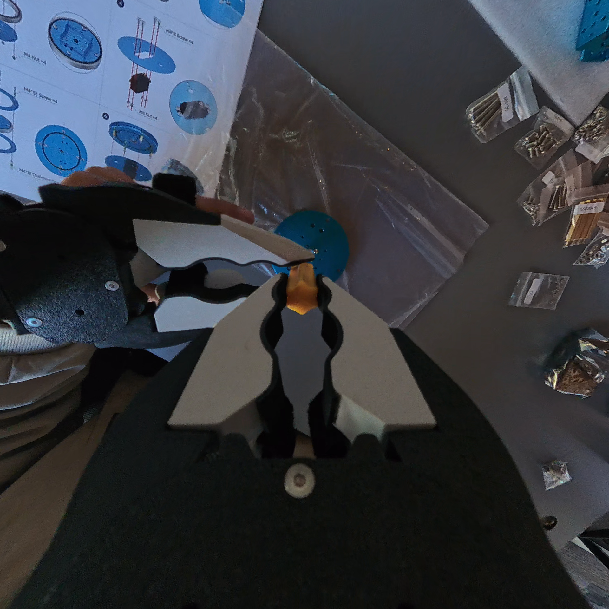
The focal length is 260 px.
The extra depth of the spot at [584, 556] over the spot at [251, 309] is 1601 mm.
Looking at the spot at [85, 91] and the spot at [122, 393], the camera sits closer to the spot at [85, 91].
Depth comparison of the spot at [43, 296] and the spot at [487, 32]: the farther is the spot at [487, 32].
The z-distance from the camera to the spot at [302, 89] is 225 mm.
